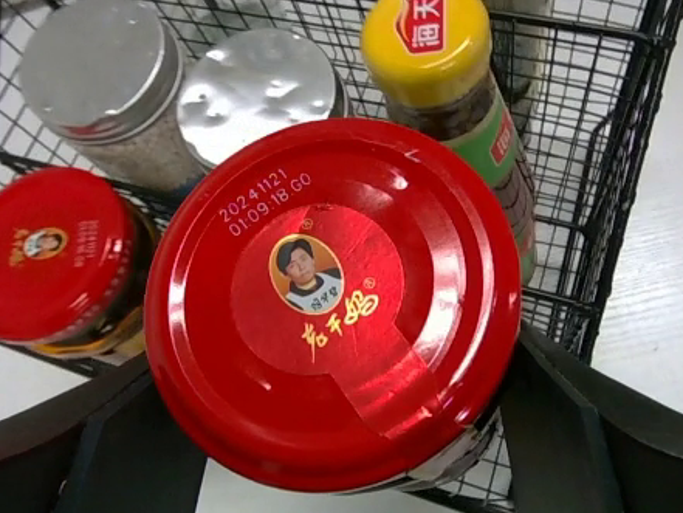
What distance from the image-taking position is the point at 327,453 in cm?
8.8

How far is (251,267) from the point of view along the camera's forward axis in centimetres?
10.4

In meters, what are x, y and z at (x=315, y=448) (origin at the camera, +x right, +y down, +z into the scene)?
(-0.004, 0.028, 0.089)

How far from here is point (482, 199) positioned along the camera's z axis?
0.10 meters

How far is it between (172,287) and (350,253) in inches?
1.19

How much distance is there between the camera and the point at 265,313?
0.10 metres

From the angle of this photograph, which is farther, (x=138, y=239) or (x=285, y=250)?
(x=138, y=239)

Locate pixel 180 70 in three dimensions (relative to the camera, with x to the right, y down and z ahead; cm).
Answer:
(-5.9, -6.9, 22.9)

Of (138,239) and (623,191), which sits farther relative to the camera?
(138,239)

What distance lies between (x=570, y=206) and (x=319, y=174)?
0.28 m

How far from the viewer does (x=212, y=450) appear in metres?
0.10

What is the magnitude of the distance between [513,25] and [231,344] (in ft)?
0.47

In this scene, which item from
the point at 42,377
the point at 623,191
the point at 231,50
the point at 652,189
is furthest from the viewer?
the point at 42,377

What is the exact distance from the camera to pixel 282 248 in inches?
4.07

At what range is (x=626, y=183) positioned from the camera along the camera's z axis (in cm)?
17.7

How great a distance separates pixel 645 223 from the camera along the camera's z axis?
1.118ft

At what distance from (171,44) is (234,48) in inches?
1.11

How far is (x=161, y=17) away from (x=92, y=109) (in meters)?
0.05

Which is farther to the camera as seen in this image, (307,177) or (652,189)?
(652,189)

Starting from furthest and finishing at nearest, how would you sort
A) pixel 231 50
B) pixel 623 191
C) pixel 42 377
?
1. pixel 42 377
2. pixel 231 50
3. pixel 623 191

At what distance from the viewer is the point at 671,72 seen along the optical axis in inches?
14.52

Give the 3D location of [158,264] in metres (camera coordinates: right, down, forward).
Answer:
(-0.031, 0.001, 0.107)
